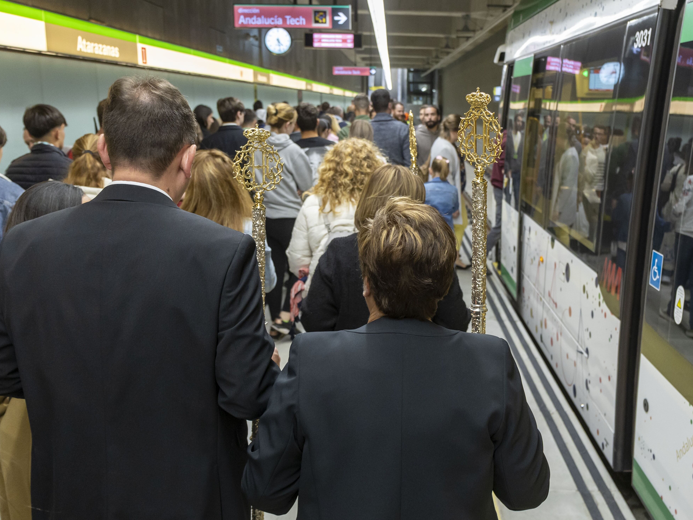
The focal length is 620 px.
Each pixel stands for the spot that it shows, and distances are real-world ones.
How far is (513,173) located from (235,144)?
7.91 feet

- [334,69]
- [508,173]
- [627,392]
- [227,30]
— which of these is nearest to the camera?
[627,392]

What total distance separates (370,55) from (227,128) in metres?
22.3

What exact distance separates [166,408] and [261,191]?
3.10 ft

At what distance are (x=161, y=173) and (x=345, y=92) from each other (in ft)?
95.6

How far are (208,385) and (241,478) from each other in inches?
10.7

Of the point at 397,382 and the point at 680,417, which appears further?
the point at 680,417

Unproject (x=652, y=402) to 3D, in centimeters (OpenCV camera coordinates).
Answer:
(122, 57, 247)

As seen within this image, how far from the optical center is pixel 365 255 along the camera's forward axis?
1.41 metres

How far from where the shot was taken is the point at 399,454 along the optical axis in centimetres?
127

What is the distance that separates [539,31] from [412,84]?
35972mm

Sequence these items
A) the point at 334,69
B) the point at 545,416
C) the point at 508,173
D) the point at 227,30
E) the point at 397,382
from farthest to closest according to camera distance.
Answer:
the point at 334,69 > the point at 227,30 > the point at 508,173 > the point at 545,416 > the point at 397,382

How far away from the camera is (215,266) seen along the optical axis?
1.36 m

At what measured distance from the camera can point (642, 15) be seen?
260cm

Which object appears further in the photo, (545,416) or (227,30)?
(227,30)

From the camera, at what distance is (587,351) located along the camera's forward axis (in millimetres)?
3269

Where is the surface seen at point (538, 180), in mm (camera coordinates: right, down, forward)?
(1372, -573, 4451)

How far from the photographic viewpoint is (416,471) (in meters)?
1.28

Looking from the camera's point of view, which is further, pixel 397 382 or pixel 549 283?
pixel 549 283

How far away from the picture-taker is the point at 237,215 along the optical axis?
2849 mm

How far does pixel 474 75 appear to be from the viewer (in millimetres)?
19208

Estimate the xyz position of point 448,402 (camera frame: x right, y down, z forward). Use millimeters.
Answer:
(207, 289, 1261)

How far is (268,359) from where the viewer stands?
142 centimetres
